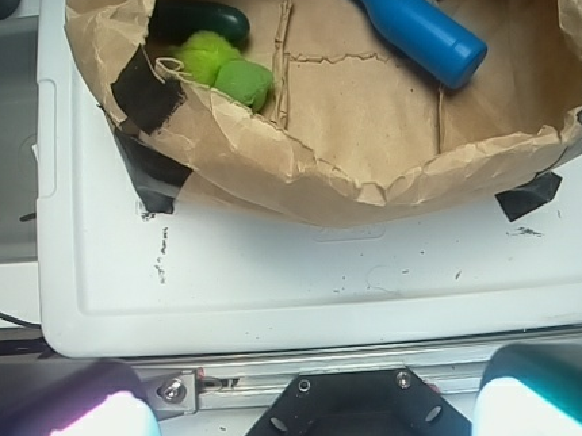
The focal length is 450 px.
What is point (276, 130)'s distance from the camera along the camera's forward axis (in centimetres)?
17.1

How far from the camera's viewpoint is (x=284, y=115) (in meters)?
0.293

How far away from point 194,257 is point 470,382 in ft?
0.639

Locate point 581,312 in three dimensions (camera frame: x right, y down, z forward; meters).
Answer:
(0.189, 0.061, 0.278)

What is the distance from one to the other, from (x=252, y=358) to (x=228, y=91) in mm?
166

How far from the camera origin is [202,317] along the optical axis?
0.286 m

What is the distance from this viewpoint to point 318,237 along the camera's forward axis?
289 mm

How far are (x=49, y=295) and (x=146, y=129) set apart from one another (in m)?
0.167

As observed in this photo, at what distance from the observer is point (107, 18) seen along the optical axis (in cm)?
19.5

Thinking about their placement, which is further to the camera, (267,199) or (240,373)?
(240,373)

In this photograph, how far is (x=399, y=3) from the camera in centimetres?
27.6

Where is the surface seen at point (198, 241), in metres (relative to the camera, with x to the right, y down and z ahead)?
(-0.060, 0.015, 0.292)

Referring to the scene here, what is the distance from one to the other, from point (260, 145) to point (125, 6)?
99 millimetres

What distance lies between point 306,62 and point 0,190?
0.957 feet

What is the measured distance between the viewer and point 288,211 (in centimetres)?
19.2

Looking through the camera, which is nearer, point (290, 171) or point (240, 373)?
point (290, 171)

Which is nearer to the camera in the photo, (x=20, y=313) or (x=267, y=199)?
(x=267, y=199)

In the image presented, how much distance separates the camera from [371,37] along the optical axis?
304 mm

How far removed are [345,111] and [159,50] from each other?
131mm

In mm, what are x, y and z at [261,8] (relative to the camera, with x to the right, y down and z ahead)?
(-20, -142, 304)

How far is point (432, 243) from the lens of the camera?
28.7cm
